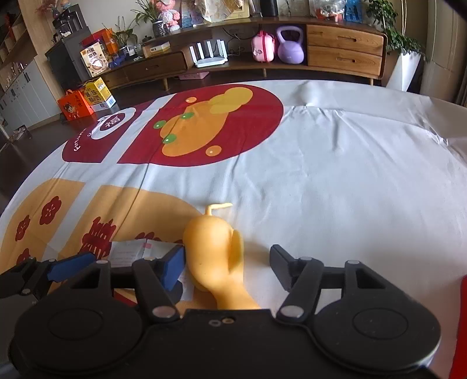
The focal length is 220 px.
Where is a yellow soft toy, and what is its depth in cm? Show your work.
Pixel: (212, 251)
Endpoints: (187, 268), (243, 254)
Size in the image = sqrt((243 - 187)^2 + (268 - 254)^2) = 58 px
Physical size: about 3.9 cm
Depth = focal length * physical size / size in the image = 220 * 3.9 / 58 = 14.8 cm
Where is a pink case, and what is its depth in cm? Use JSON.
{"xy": [262, 47], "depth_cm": 109.3}
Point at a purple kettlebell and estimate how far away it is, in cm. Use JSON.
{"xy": [290, 47], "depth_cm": 104.5}
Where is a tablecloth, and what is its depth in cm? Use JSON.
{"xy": [335, 189], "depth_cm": 18.4}
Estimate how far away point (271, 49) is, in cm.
111.2
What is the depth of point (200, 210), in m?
0.199
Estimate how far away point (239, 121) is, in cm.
27.3
